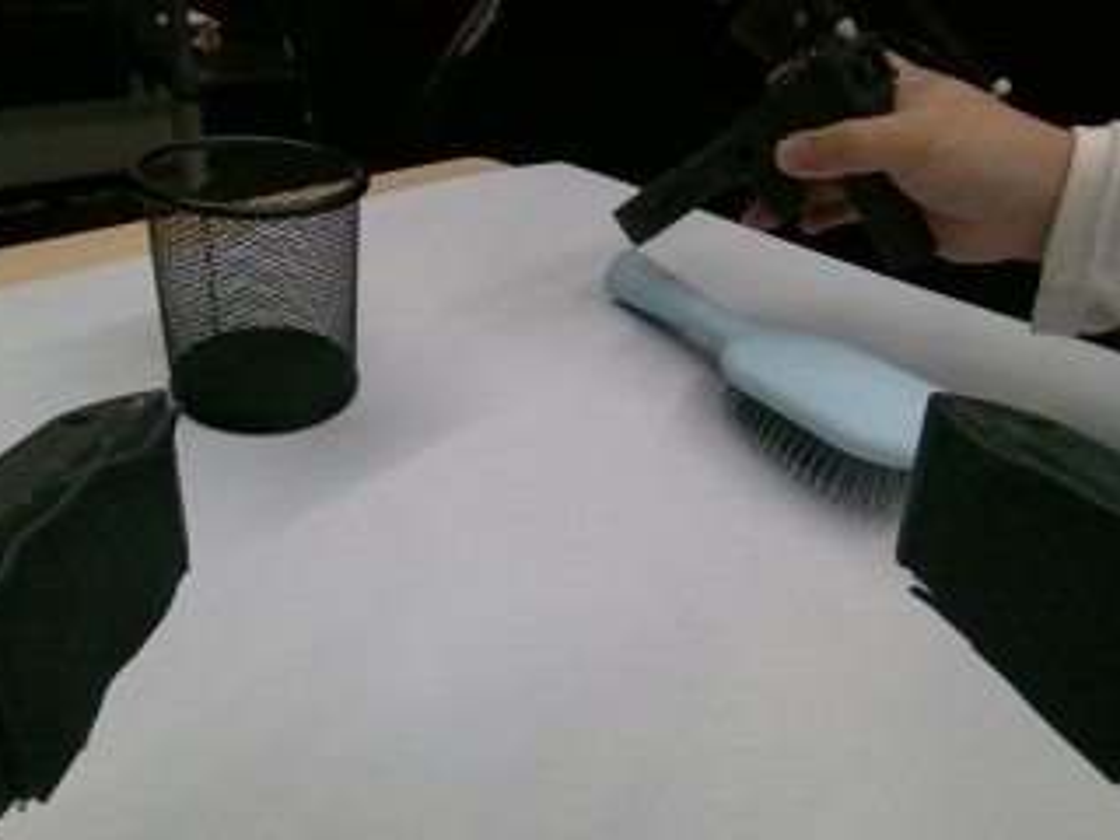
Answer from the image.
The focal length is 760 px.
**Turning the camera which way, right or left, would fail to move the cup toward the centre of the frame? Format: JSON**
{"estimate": "right"}

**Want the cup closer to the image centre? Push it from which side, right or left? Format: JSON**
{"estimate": "left"}

